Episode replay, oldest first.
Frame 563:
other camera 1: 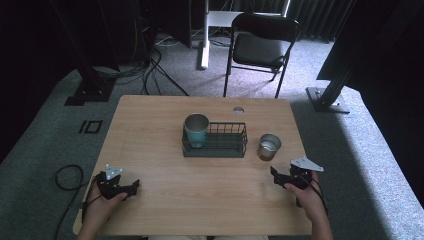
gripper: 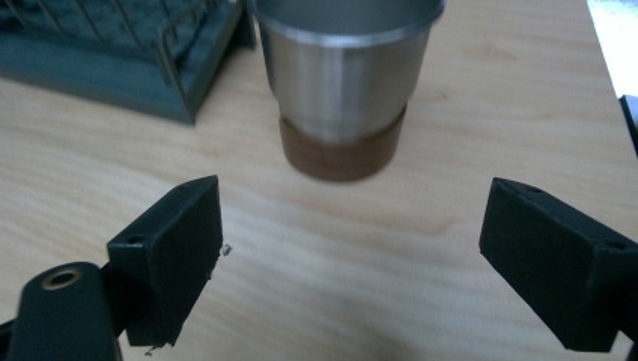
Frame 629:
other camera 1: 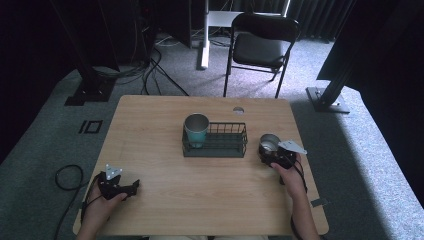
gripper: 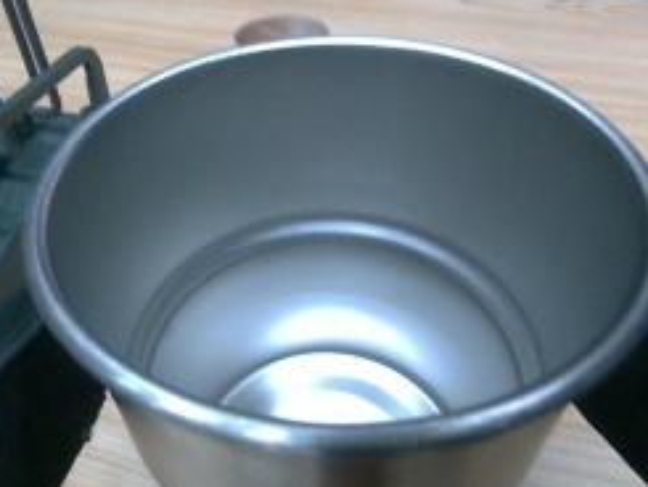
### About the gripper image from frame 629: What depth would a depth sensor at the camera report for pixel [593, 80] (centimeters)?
26.4

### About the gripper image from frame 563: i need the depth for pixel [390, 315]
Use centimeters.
13.3

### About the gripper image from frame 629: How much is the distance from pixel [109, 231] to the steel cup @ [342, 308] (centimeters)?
5.4

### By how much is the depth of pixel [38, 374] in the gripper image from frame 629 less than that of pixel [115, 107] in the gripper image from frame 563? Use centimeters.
15.0

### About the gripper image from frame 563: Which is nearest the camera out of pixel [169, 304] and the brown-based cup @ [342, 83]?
pixel [169, 304]

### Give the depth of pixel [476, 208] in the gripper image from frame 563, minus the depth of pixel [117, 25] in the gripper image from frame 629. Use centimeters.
-16.0

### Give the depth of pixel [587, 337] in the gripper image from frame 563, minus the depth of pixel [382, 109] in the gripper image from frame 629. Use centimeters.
-4.6

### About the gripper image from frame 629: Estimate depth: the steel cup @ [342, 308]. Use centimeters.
12.1

